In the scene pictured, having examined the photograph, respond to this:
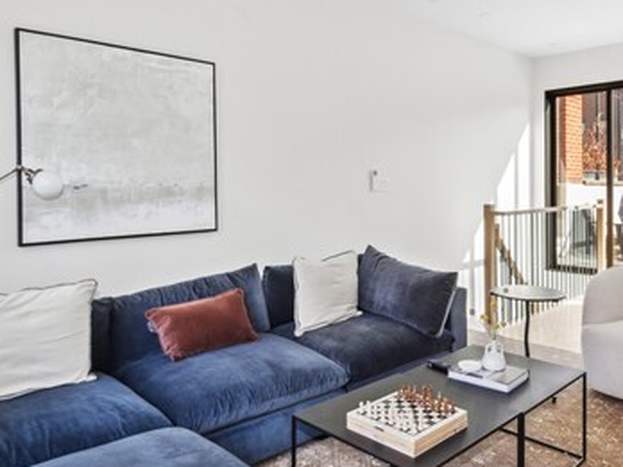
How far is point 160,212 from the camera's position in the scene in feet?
11.3

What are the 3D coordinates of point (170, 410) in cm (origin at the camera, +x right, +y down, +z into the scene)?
(-57, 73, 248)

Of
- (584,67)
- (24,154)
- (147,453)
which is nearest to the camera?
(147,453)

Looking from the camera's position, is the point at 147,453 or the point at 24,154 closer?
the point at 147,453

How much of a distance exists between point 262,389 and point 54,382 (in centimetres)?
86

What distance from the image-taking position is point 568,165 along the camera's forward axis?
6.50m

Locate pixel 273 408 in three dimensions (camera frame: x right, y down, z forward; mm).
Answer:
(-162, 790, 2669)

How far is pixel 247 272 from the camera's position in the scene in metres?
3.47

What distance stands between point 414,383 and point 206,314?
1.15m

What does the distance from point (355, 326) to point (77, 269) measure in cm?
155

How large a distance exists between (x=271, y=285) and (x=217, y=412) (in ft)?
3.87

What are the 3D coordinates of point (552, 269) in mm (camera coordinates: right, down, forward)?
(2809, 415, 6357)

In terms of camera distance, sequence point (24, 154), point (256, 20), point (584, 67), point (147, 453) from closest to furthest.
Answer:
point (147, 453) < point (24, 154) < point (256, 20) < point (584, 67)

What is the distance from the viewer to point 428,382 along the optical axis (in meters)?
2.50

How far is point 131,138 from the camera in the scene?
329 cm

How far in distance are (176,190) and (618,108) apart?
5.08 meters

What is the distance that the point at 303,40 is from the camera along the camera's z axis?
4.10m

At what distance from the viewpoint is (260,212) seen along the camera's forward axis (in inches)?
155

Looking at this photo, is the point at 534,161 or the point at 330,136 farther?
the point at 534,161

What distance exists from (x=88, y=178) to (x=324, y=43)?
2028 mm

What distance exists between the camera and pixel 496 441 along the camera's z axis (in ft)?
9.06

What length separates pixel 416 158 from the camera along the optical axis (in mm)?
5041

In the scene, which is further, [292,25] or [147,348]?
[292,25]
